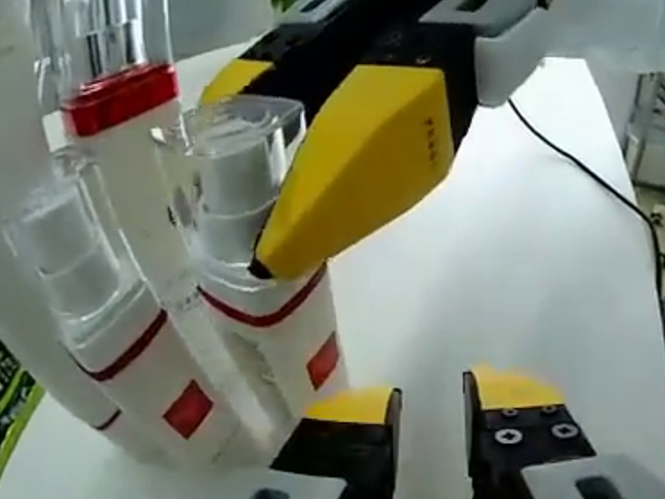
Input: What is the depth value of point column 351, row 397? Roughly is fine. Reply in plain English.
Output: 10 centimeters.
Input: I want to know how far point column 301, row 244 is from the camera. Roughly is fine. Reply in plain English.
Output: 7 centimeters, roughly.
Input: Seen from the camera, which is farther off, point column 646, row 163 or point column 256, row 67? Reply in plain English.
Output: Point column 646, row 163.
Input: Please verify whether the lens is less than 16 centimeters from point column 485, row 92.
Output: yes
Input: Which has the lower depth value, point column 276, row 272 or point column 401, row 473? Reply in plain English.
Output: Going with point column 276, row 272.
